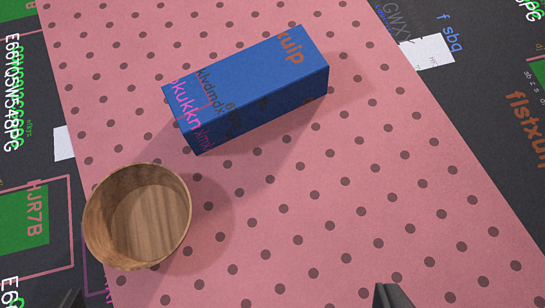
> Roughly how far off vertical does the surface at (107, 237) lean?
About 21°
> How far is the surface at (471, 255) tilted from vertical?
About 90°
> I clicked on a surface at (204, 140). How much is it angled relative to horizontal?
About 90°
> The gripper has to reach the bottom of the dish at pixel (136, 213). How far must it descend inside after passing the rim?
About 0.8 in
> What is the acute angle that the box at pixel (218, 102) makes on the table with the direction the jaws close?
About 25°
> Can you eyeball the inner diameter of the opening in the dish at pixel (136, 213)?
About 2.5 in
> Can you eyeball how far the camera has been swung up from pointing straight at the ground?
About 23°
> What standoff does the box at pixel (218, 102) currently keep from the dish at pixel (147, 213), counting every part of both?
About 0.8 in
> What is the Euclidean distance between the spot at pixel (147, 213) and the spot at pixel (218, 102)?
About 3.3 in
